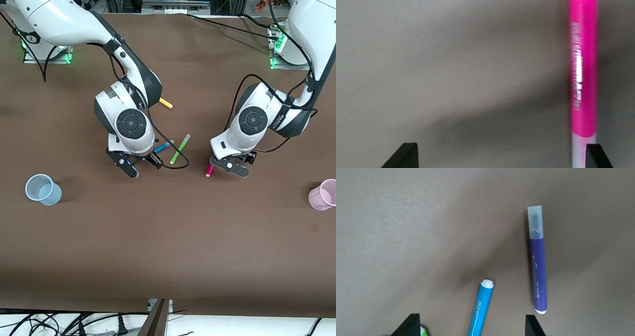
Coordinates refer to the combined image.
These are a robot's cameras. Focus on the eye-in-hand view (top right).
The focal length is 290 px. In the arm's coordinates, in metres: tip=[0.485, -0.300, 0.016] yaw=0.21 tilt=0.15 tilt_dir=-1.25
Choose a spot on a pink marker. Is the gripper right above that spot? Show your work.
Pink marker: pixel (584, 76)
Spot straight below the gripper: (504, 129)
Offset right in the image ≈ 0.048 m
Offset up in the image ≈ 0.039 m
Image right, in the arm's axes = (cos(yaw), sin(yaw)) = (cos(0.21), sin(0.21)) = (0.978, 0.208)
Image up, in the arm's axes = (-sin(yaw), cos(yaw)) = (-0.208, 0.978)
Move = offset right × image right + offset up × image up = 0.048 × (0.978, 0.208) + 0.039 × (-0.208, 0.978) = (0.039, 0.048) m
New position = tip + move = (0.485, -0.300) + (0.039, 0.048) = (0.524, -0.252) m
Distance to move = √(0.039² + 0.048²) = 0.062 m
Lined up (within 0.02 m)? 0.062 ≥ 0.02, so no
